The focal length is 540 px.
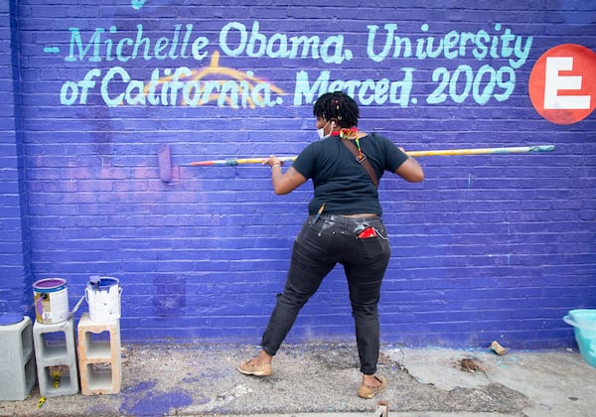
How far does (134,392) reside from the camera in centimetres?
367

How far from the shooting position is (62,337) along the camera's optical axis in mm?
4254

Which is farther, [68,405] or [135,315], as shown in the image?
[135,315]

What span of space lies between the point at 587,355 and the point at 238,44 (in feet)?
11.8

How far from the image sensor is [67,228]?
165 inches

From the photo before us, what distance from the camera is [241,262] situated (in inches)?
171

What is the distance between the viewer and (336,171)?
11.1 ft

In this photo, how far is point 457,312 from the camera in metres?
4.50

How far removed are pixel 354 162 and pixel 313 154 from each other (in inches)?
10.1

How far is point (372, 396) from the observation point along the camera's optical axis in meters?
3.63

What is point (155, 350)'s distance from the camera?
4297mm

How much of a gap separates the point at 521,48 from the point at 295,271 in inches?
99.4

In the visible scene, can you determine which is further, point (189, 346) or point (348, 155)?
point (189, 346)

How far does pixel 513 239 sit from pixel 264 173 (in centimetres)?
210

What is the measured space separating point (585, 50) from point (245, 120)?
273cm

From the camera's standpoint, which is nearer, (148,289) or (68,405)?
(68,405)

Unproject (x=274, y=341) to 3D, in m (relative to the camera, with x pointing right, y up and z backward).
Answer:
(-0.16, -0.91, -3.72)

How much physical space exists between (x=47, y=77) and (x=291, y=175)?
2.06 m

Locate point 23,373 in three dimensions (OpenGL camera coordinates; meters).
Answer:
(-1.77, -1.07, -3.51)

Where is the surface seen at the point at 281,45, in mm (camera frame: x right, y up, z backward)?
(-124, 1240, -4129)

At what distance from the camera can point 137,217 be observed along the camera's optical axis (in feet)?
13.8
